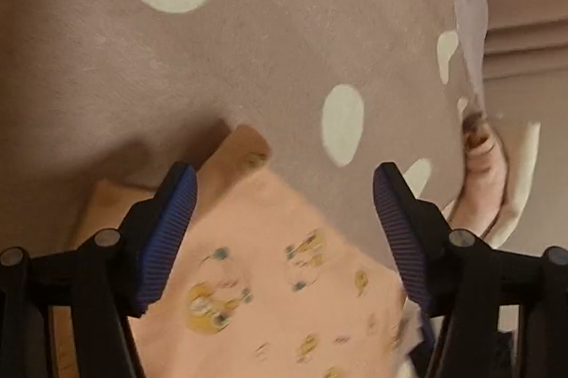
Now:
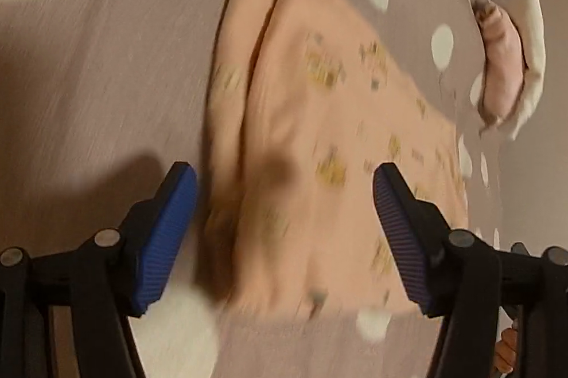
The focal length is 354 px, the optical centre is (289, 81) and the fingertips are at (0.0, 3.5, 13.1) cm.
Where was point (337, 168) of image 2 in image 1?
out of view
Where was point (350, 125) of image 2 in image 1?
[243, 354]
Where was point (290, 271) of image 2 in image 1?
out of view
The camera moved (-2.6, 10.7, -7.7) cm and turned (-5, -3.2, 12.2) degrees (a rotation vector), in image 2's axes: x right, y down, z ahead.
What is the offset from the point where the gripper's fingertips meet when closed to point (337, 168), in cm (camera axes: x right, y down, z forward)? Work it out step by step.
Match in image 1: out of view, so can't triangulate
Depth ≈ 21.0 cm
Right of the camera = (x - centre x) × depth / focal length = (337 - 289) × 21.0 / 354 = 2.8 cm
Down from the camera = (y - centre y) × depth / focal length = (168 - 81) × 21.0 / 354 = 5.2 cm
Offset = (right, down, depth) - fingertips = (2.8, 5.2, 21.0) - (0.0, 3.5, 13.1) = (2.8, 1.7, 7.9) cm
Between the fingers? no
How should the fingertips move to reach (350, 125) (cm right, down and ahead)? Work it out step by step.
Match in image 1: (243, 354)
Lens distortion: too large to triangulate
Depth ≈ 25.1 cm
Right of the camera = (x - centre x) × depth / focal length = (350 - 289) × 25.1 / 354 = 4.3 cm
Down from the camera = (y - centre y) × depth / focal length = (125 - 81) × 25.1 / 354 = 3.1 cm
Offset = (right, down, depth) - fingertips = (4.3, 3.1, 25.1) - (0.0, 3.5, 13.1) = (4.3, -0.4, 12.0) cm
Between the fingers? no
